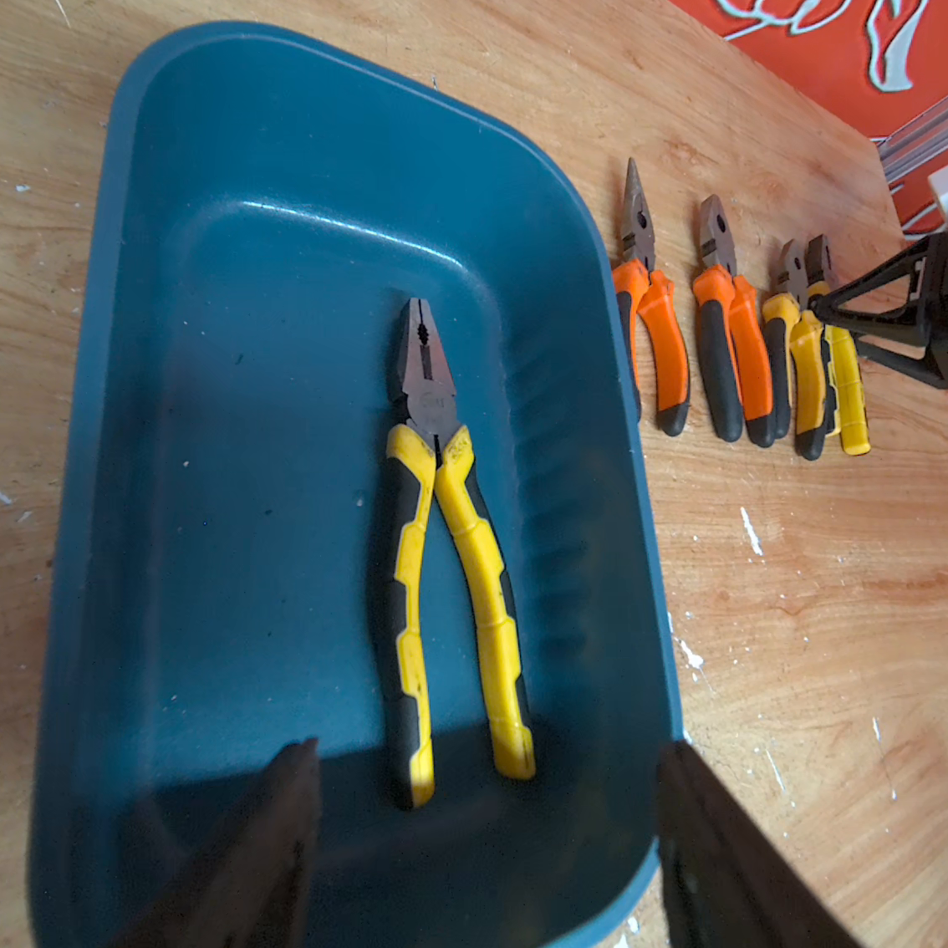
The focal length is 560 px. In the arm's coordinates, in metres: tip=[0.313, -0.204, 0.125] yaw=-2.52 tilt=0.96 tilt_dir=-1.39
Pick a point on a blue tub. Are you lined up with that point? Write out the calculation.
Blue tub: at (306, 191)
Spot straight below the gripper: (305, 727)
Offset right in the image ≈ -0.024 m
Offset up in the image ≈ 0.180 m
Image right, in the arm's axes = (cos(yaw), sin(yaw)) = (cos(-2.52), sin(-2.52)) = (-0.813, -0.582)
Image up, in the arm's axes = (-sin(yaw), cos(yaw)) = (0.582, -0.813)
Move = offset right × image right + offset up × image up = -0.024 × (-0.813, -0.582) + 0.180 × (0.582, -0.813) = (0.124, -0.132) m
New position = tip + move = (0.313, -0.204) + (0.124, -0.132) = (0.437, -0.336) m
Length of the move = √(0.124² + (-0.132)²) = 0.181 m
Lined up (within 0.02 m)? 0.181 ≥ 0.02, so no
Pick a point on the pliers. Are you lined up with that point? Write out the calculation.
Pliers: at (646, 292)
Spot straight below the gripper: (305, 727)
Offset right in the image ≈ 0.163 m
Offset up in the image ≈ 0.203 m
Image right, in the arm's axes = (cos(yaw), sin(yaw)) = (cos(-2.52), sin(-2.52)) = (-0.813, -0.582)
Image up, in the arm's axes = (-sin(yaw), cos(yaw)) = (0.582, -0.813)
Move = offset right × image right + offset up × image up = 0.163 × (-0.813, -0.582) + 0.203 × (0.582, -0.813) = (-0.014, -0.260) m
New position = tip + move = (0.313, -0.204) + (-0.014, -0.260) = (0.299, -0.464) m
Length of the move = √((-0.014)² + (-0.260)²) = 0.260 m
Lined up (within 0.02 m)? 0.260 ≥ 0.02, so no
